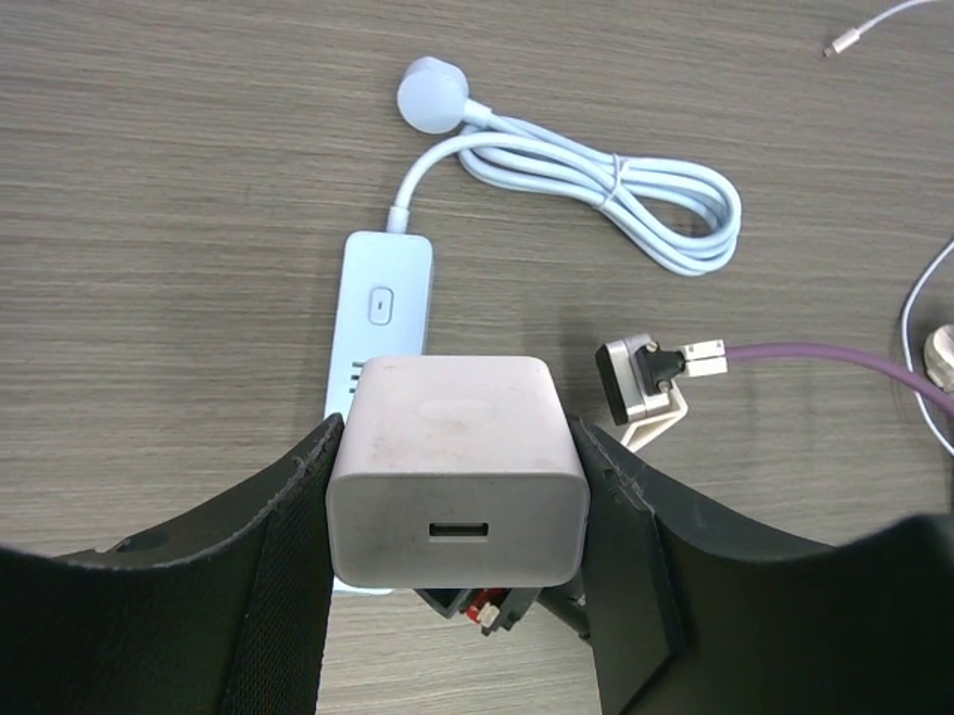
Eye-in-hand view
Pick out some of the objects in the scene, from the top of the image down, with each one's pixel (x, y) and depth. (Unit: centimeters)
white usb cable: [848, 37]; 39.1 cm
white usb cable: [512, 154]; 31.1 cm
white power strip: [386, 279]; 29.1 cm
purple cable: [892, 370]; 37.2 cm

